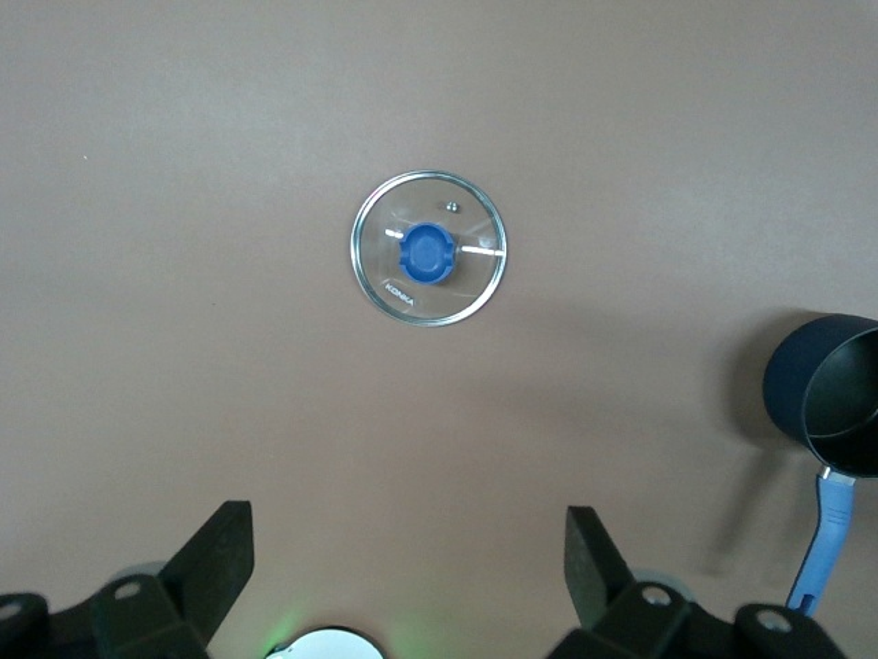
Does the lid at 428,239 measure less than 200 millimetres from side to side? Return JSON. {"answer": true}
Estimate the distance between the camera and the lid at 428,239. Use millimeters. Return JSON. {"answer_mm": 535}
